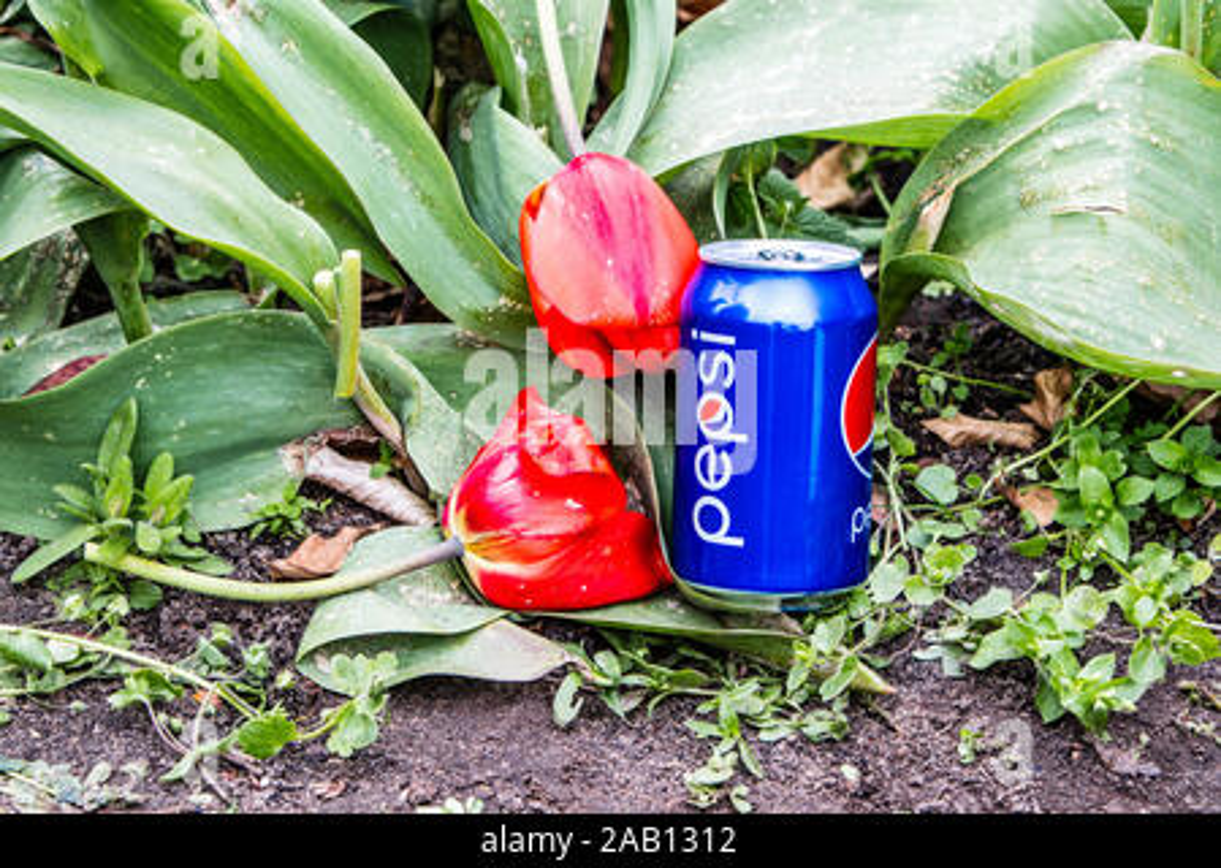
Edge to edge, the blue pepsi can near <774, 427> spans 6.5 centimeters.
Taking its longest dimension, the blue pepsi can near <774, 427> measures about 12.1 centimeters.
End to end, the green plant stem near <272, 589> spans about 12.4 centimeters.
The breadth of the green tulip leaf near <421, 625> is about 4.9 centimeters.
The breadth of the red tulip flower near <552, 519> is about 6.0 centimeters.
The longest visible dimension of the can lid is 5.2 centimeters.
